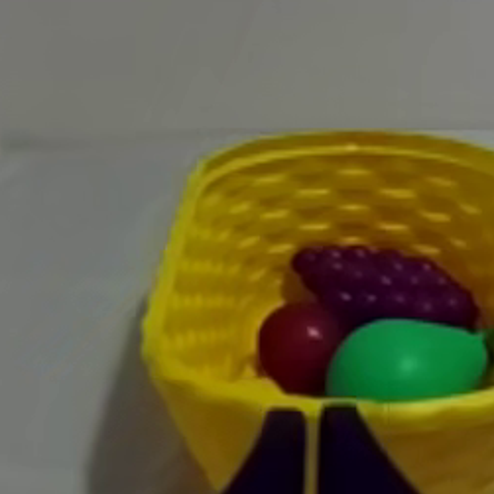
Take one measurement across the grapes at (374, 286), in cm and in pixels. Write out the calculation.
Real size ≈ 8.8 cm
Endpoints: (308, 289), (462, 284)
Size in the image = √((462 - 308)² + (289 - 284)²) = 154 px
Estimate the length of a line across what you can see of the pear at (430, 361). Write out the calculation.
Real size ≈ 7.8 cm
Endpoints: (331, 361), (487, 361)
Size in the image = 487 - 331 = 156 px
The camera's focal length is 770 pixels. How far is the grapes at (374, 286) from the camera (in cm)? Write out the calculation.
Depth = focal length × real size / size in the image = 770 × 8.8 / 154 = 44.0 cm
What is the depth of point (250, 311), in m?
0.45
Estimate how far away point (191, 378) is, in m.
0.27
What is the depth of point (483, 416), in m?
0.25
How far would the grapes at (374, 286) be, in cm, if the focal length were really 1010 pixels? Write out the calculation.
Depth = focal length × real size / size in the image = 1010 × 8.8 / 154 = 57.7 cm
